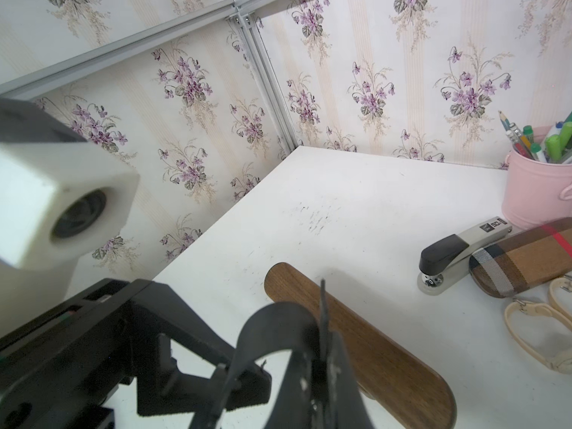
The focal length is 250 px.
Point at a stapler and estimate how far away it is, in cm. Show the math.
Pixel: (443, 257)
Edge pixels: (417, 281), (504, 220)
Size in pixels = sqrt((504 - 417)^2 + (281 - 220)^2) = 106 px
Physical size: about 14.8 cm
Distance = focal length * physical size / size in pixels = 250 * 14.8 / 106 = 34.9 cm
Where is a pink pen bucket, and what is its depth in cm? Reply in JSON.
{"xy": [547, 190], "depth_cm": 33.0}
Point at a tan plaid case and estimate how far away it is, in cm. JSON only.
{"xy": [542, 253], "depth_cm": 31.6}
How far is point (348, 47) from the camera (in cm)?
57.6
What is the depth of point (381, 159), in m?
0.637
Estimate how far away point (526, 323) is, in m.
0.301
